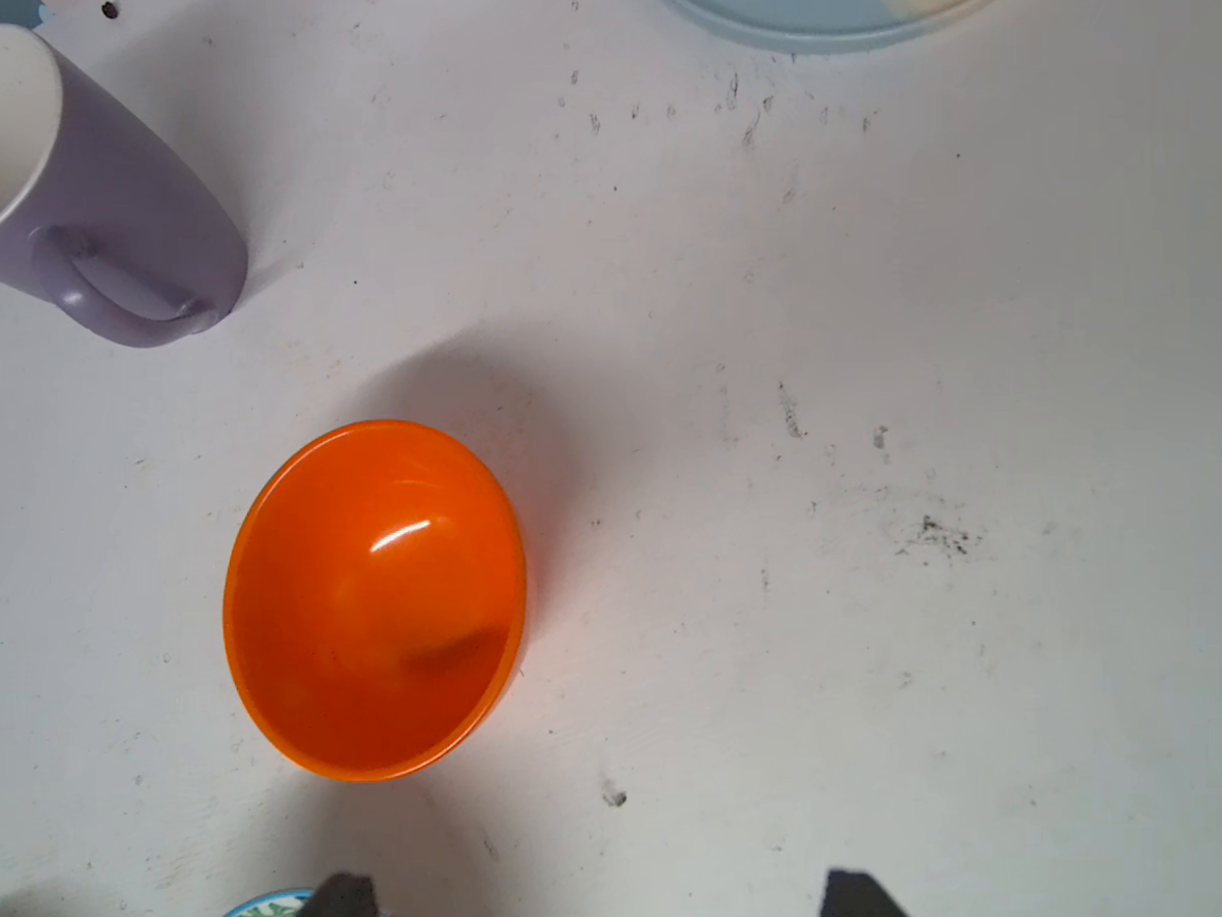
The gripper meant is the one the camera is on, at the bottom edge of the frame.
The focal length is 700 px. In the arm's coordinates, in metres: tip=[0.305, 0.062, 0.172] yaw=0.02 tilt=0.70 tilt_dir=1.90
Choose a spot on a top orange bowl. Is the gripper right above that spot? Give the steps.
Top orange bowl: at (377, 565)
Spot straight below the gripper: (709, 757)
Error right in the image ≈ -0.127 m
Error up in the image ≈ 0.066 m
Image right, in the arm's axes = (cos(yaw), sin(yaw)) = (cos(0.02), sin(0.02)) = (1.000, 0.020)
Image up, in the arm's axes = (-sin(yaw), cos(yaw)) = (-0.020, 1.000)
Move = error right * image right + error up * image up = -0.127 * (1.000, 0.020) + 0.066 * (-0.020, 1.000) = (-0.128, 0.063) m
New position = tip + move = (0.305, 0.062) + (-0.128, 0.063) = (0.177, 0.125) m
Distance to move = sqrt((-0.128)^2 + 0.063^2) = 0.143 m
Lined up (within 0.02 m)? 0.143 >= 0.02, so no
